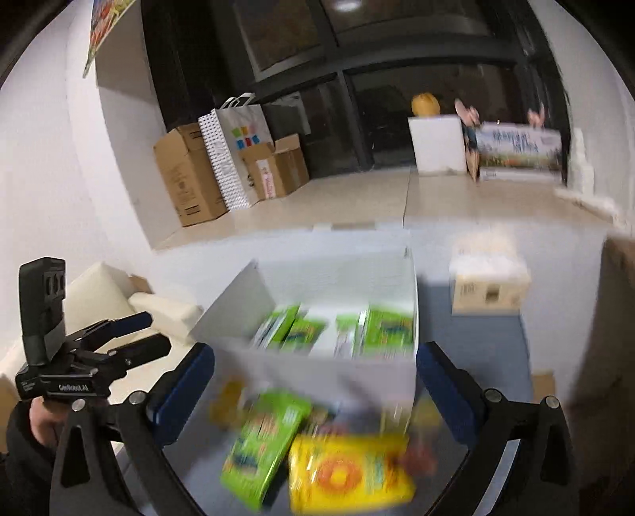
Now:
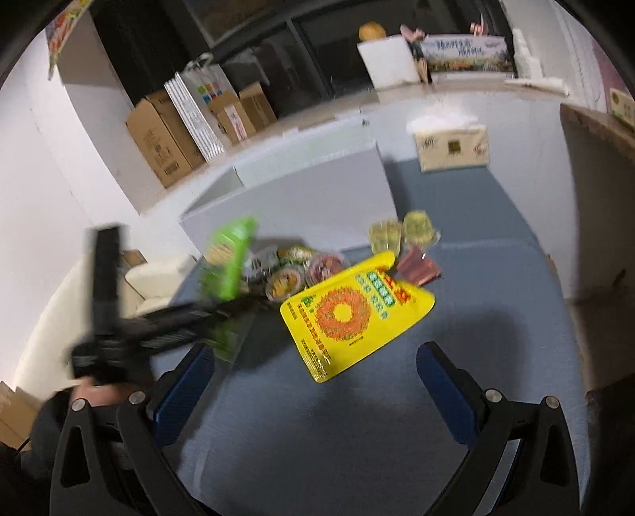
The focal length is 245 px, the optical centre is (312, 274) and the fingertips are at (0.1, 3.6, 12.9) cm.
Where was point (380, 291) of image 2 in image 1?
[375, 473]
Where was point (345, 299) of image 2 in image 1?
[345, 467]
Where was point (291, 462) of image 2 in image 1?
out of view
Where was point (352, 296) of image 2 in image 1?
[351, 467]
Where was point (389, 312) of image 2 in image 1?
[376, 490]
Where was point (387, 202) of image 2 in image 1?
[408, 389]
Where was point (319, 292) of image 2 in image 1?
[324, 451]
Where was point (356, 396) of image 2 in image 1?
out of view
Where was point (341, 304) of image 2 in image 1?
[340, 469]
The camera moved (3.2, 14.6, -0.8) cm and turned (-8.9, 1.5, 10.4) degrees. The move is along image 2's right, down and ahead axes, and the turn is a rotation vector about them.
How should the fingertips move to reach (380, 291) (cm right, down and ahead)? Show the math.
Same point in image 1: (375, 473)
Lens distortion: too large to triangulate
Estimated depth ≈ 21.3 cm
Right of the camera ≈ 6.0 cm
Down from the camera ≈ 1.6 cm
From the fingertips = (right, down, depth) - fingertips = (6.0, 1.6, 21.3) - (0.1, 3.6, 12.9) = (5.9, -2.0, 8.4) cm
Between the fingers? no
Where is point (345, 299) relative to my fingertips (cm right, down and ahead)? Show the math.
Same point in image 1: (345, 467)
Lens distortion: too large to triangulate
Estimated depth ≈ 21.7 cm
Right of the camera = (x - centre x) × depth / focal length = (345 - 312) × 21.7 / 245 = 2.9 cm
Down from the camera = (y - centre y) × depth / focal length = (299 - 274) × 21.7 / 245 = 2.2 cm
From the fingertips = (right, down, depth) - fingertips = (2.9, 2.2, 21.7) - (0.1, 3.6, 12.9) = (2.8, -1.4, 8.8) cm
Between the fingers? no
